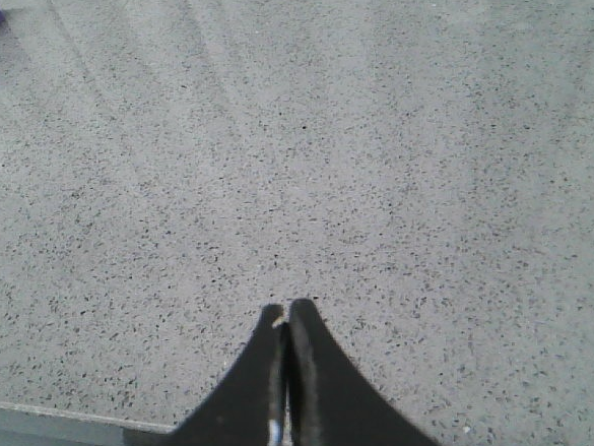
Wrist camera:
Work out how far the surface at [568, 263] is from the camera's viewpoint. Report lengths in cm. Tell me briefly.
It's about 26.2 cm away.
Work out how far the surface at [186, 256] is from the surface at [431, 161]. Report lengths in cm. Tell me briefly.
Roughly 16.6 cm in a straight line.
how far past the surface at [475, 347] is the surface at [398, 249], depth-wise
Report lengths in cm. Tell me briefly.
Approximately 4.3 cm.
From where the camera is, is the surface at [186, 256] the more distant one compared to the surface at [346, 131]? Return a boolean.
false
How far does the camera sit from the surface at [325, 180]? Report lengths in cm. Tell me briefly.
32.7 cm from the camera.
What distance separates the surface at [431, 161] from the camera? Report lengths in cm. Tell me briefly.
32.4 cm.
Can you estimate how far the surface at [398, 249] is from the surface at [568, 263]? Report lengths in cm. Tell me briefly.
roughly 8.4 cm
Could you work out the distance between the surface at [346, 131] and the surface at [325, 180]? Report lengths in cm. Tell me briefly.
I'd say 5.0 cm.
